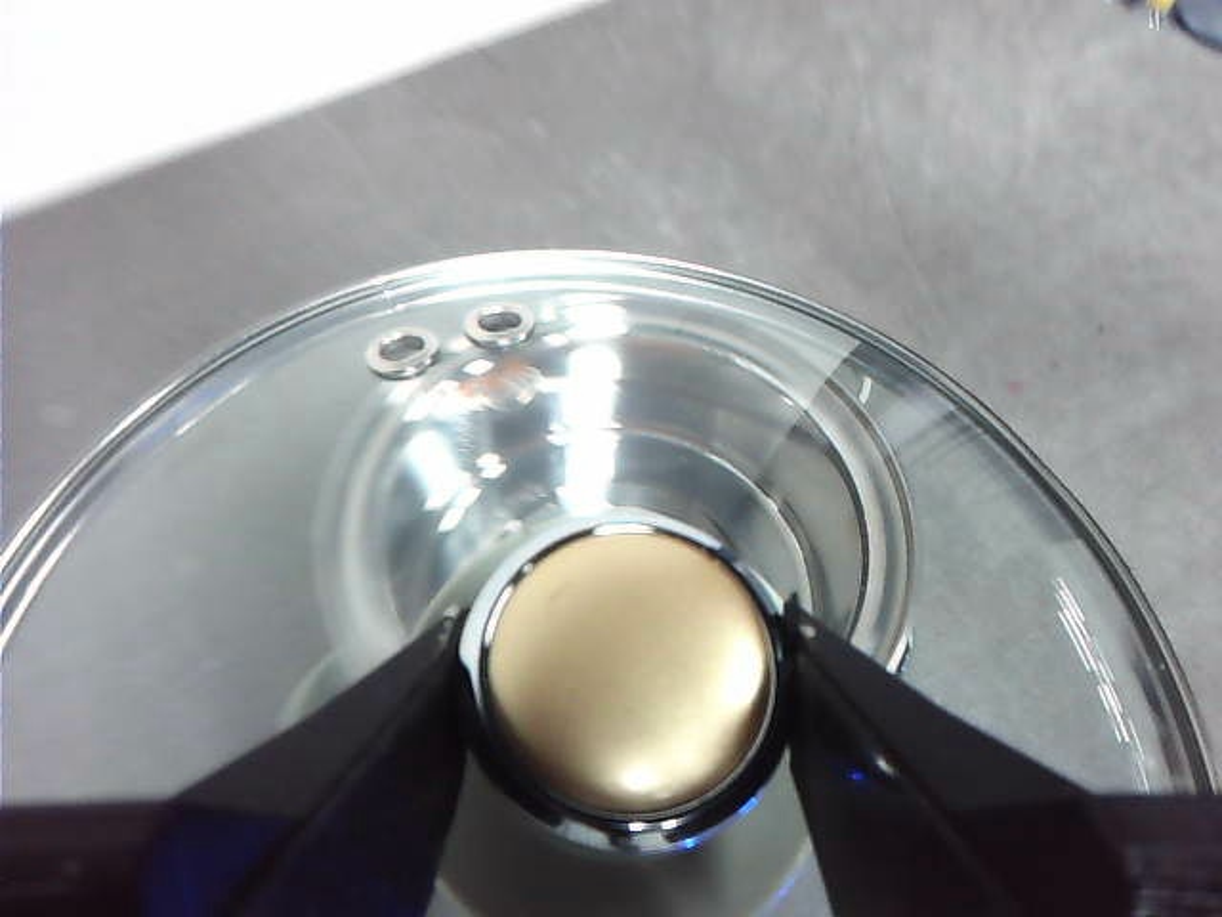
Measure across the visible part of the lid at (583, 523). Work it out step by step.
Physical size ≈ 21.4 cm
Opposite edges: (22, 529), (1088, 519)
Size in the image = √((1088 − 22)² + (529 − 519)²) = 1066 px
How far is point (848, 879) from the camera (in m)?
0.100
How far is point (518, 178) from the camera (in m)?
0.681
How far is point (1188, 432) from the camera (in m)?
0.563
